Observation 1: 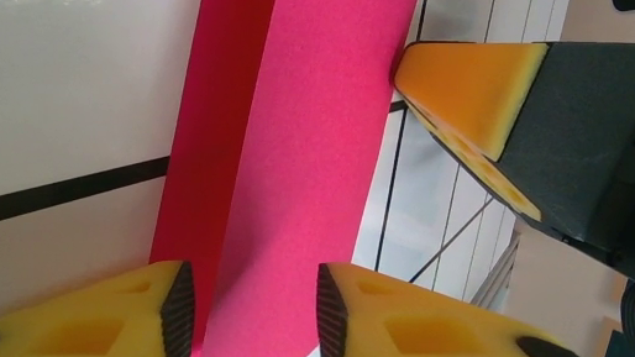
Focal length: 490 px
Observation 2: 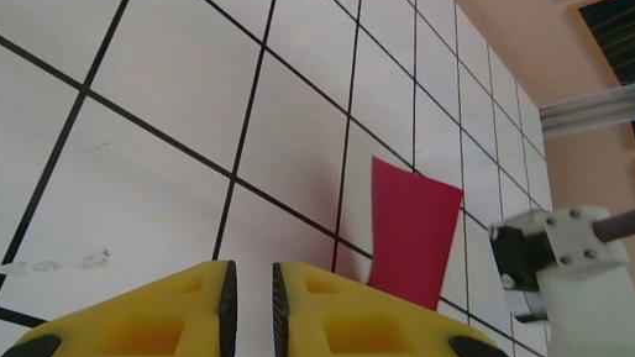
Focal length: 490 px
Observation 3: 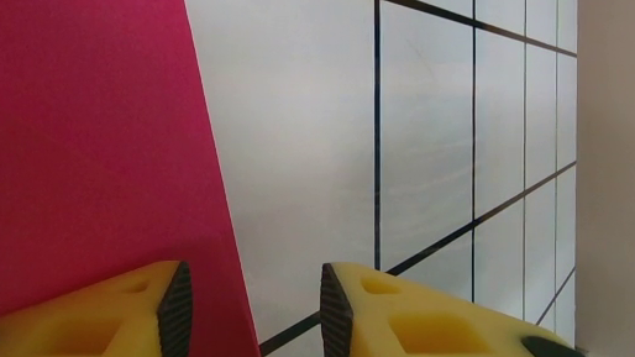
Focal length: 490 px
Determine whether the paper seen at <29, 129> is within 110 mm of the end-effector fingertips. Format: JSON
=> {"result": true}
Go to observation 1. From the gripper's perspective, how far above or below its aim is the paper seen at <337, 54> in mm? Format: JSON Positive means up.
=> {"up_mm": 31}
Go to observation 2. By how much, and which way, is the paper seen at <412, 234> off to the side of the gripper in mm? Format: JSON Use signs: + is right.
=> {"right_mm": 89}
